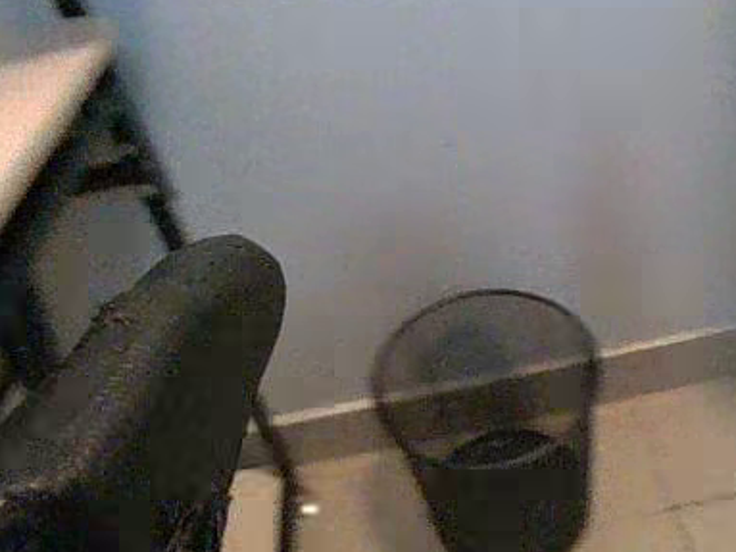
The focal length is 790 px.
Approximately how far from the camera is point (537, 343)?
0.970 metres

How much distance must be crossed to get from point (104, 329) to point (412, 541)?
0.956m

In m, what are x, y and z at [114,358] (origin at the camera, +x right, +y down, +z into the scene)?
(-0.022, 0.007, 0.073)

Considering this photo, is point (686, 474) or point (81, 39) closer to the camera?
point (81, 39)

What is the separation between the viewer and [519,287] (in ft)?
3.069

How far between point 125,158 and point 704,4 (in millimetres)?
576

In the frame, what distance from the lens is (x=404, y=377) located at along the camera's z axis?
100.0 cm

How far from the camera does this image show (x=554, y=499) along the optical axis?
857mm

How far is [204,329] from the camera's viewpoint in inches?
3.12

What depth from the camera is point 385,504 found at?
102.3 centimetres

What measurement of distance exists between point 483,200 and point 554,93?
0.469 feet

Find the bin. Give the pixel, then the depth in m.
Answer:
(485,424), 1.029 m

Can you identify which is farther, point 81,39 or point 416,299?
point 416,299

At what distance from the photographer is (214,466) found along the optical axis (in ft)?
0.267

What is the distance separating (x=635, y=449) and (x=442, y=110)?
1.627 feet

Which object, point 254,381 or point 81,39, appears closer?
point 254,381

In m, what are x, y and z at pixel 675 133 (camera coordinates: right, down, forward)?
(0.331, -0.153, 0.813)

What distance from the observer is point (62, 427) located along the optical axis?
6.6 cm
